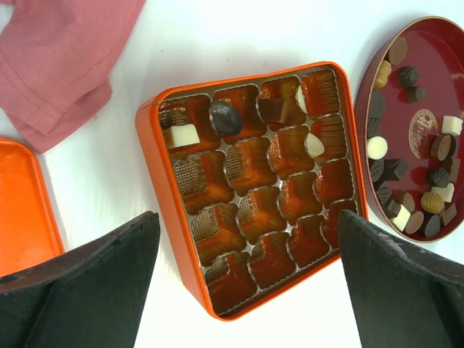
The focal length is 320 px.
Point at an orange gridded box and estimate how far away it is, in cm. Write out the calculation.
Position in the image: (254, 198)
Opposite edges: (237, 78), (275, 295)
Size in pixels = sqrt((275 - 237)**2 + (295 - 78)**2) = 220 px
Real size ~ 18.2 cm
Depth = focal length * real size / size in pixels = 320 * 18.2 / 220 = 26.5 cm
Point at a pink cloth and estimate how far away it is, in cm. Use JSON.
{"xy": [55, 50], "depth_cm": 19.1}
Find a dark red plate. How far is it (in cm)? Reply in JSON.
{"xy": [443, 54], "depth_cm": 46.0}
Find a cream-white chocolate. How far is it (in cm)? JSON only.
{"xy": [377, 148], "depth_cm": 37.5}
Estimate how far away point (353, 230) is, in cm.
12.5
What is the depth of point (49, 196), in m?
0.229
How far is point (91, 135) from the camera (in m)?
0.239
